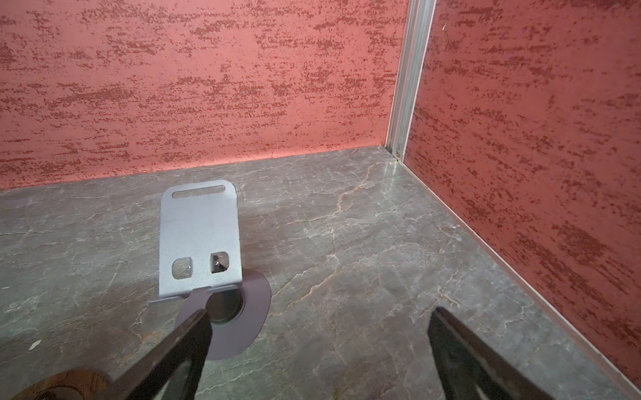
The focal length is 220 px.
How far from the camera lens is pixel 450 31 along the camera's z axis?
34.5 centimetres

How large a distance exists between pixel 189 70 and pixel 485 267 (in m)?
0.487

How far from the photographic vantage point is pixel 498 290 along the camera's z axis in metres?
0.222

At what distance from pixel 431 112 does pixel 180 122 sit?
17.87 inches

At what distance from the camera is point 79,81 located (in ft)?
1.137

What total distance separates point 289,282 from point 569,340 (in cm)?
24.4

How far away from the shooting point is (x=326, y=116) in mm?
460

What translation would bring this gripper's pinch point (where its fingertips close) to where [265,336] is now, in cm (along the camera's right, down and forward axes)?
(-4.3, 6.4, 10.0)

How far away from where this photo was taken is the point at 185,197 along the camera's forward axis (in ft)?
0.647

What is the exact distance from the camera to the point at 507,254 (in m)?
0.303

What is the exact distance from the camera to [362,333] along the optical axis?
0.638ft

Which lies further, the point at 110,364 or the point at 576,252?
the point at 576,252

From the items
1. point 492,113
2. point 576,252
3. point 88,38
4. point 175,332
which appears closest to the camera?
point 175,332

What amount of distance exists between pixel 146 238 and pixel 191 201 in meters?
0.164

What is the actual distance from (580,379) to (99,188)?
0.610 meters

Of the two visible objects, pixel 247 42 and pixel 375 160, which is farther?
pixel 375 160

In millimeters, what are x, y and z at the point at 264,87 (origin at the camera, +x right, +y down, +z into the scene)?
(-94, -179, 405)

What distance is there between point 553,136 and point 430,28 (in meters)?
0.261

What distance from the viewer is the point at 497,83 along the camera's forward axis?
0.286 m

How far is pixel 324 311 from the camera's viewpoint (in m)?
0.210

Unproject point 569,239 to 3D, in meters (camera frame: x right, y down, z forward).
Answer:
(0.262, 0.044, 0.233)

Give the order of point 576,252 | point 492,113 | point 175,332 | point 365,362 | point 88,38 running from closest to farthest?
point 175,332 → point 365,362 → point 576,252 → point 492,113 → point 88,38

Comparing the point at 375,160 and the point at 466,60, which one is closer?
the point at 466,60

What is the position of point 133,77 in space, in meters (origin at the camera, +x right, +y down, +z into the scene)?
(-0.292, -0.173, 0.358)

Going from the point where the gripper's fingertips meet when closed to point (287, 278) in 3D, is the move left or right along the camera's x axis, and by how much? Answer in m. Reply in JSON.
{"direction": "left", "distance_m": 0.029}

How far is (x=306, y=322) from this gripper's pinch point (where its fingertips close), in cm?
12.3

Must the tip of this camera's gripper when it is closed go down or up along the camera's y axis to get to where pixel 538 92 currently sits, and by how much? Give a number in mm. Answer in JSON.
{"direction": "up", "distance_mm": 153}
